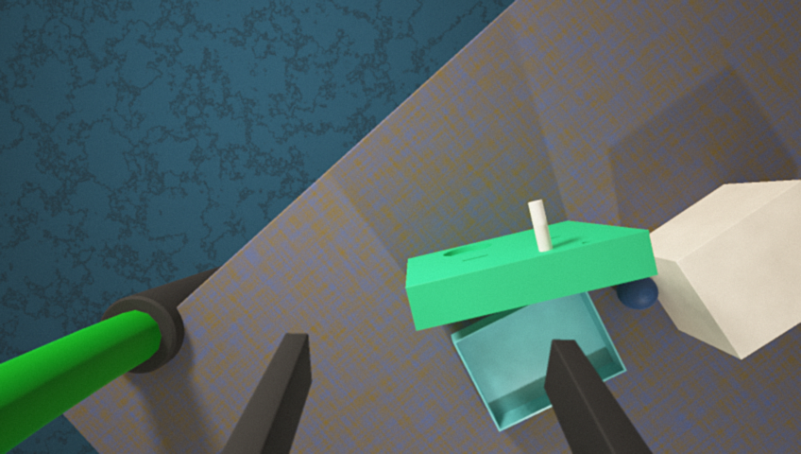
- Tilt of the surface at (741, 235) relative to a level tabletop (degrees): 0
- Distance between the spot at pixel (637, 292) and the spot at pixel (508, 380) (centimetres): 16.9
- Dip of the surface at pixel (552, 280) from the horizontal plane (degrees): 0
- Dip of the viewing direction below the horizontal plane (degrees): 86
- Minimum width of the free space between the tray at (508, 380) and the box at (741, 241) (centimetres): 6.5
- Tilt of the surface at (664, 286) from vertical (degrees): 0
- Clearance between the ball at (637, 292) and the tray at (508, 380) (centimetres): 2.9
